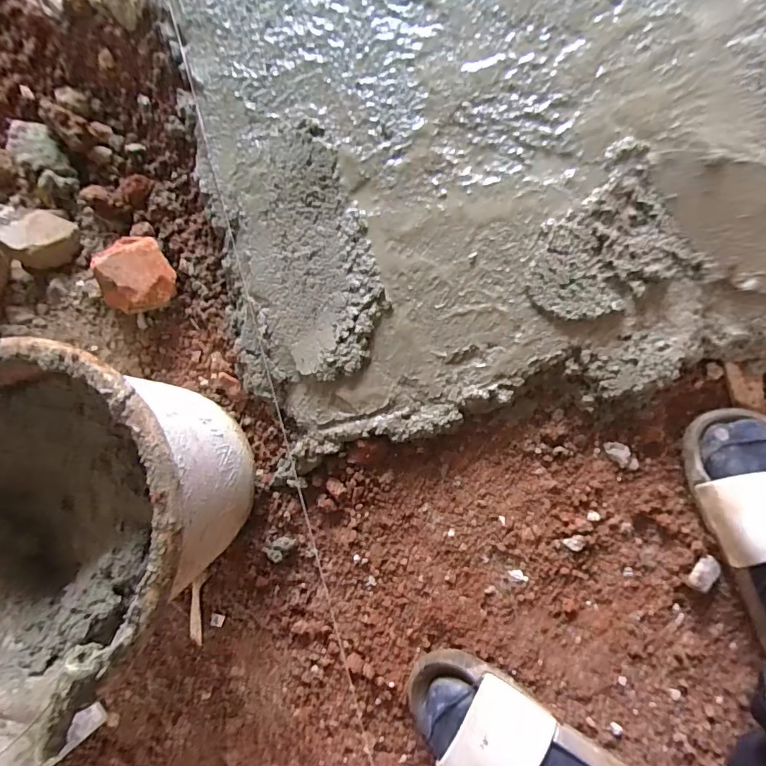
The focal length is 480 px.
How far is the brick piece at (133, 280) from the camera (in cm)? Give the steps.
Opposite edges: (93, 276), (176, 276)
Actual size: about 9.1 cm
Size in pixels = 176 - 93 = 83 px
Distance = focal length * actual size / size in pixels = 480 * 9.1 / 83 = 52.6 cm
